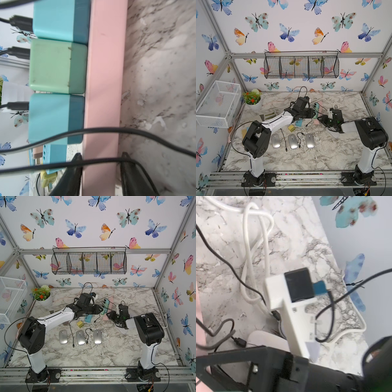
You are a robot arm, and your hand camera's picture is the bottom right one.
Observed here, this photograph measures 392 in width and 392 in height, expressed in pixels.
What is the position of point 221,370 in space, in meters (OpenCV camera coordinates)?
(-0.073, 0.074, 0.195)

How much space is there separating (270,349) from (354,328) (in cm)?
39.9

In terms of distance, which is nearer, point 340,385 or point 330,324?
point 340,385

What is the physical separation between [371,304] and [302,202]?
0.306 metres

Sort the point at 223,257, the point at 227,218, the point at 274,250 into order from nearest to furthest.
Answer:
the point at 223,257 < the point at 227,218 < the point at 274,250

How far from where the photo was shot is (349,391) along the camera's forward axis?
0.192 metres

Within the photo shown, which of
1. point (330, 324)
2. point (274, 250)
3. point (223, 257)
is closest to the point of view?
point (223, 257)

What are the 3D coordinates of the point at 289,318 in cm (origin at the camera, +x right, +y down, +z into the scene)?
(-0.6, 2.3, 20.2)

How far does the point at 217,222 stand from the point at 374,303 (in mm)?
464

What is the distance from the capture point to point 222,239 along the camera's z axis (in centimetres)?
31.0

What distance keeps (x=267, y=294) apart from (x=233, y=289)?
0.117 meters

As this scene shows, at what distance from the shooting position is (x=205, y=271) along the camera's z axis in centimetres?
26.8

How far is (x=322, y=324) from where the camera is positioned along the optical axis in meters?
0.456

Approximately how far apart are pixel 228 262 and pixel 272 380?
0.639ft

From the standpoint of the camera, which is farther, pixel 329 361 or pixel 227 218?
pixel 329 361

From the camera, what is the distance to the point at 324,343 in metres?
0.435

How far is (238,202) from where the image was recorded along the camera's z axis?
1.204ft

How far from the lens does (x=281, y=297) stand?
20.1 cm

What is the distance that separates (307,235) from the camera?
1.703ft

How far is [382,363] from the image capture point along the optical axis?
0.605 ft

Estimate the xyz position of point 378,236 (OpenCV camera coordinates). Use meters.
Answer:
(0.184, -0.124, 0.603)

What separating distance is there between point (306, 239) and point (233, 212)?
0.205 m

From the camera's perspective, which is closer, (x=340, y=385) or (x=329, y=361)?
(x=340, y=385)
